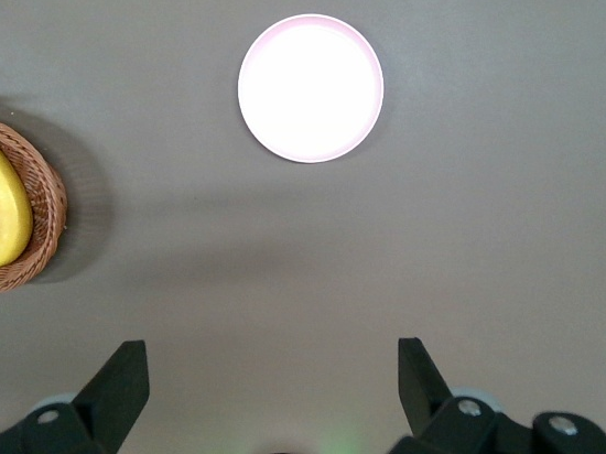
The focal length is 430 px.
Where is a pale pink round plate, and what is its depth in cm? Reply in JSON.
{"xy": [312, 89], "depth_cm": 59.0}
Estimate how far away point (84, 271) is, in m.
0.645
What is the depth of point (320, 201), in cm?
62.3
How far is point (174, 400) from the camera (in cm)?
67.6
